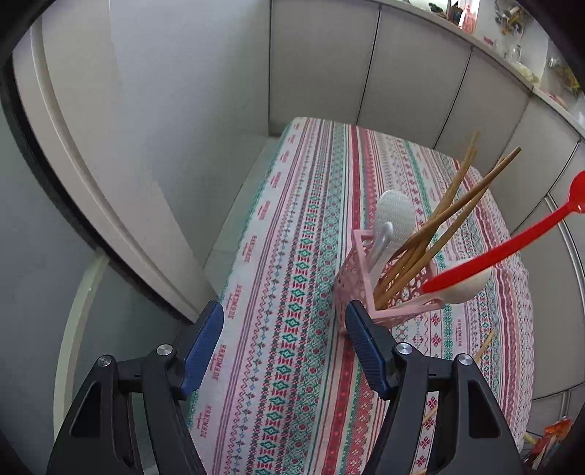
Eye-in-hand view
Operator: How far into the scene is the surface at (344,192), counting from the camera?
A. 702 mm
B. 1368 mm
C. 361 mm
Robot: C
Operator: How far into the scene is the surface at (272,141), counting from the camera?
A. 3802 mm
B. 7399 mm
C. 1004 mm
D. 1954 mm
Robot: C
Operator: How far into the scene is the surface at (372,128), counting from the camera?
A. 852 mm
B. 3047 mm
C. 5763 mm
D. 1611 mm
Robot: A
